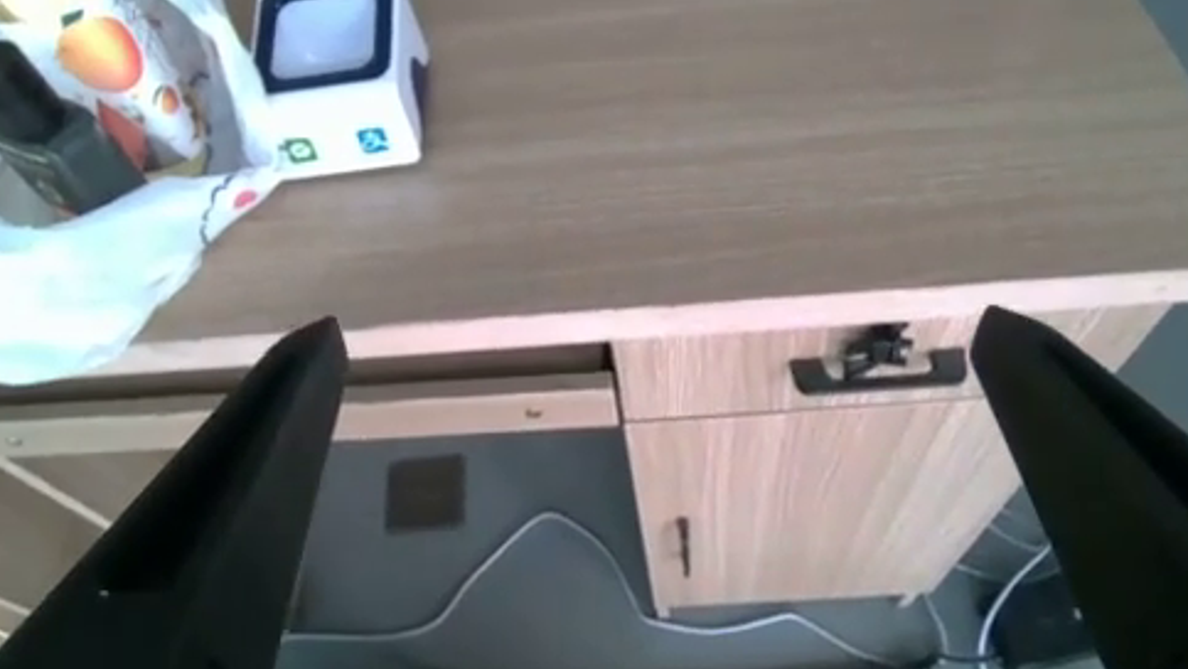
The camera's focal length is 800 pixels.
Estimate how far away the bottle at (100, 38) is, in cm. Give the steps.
Real size: about 6.1 cm
Opposite edges: (50, 74), (141, 11)
Size in the image = sqrt((141 - 50)^2 + (74 - 11)^2) = 111 px
Distance from the camera = focal length * real size / size in the image = 800 * 6.1 / 111 = 44.0 cm
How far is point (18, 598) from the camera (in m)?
0.937
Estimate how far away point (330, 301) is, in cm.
44.2
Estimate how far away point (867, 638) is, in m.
1.065
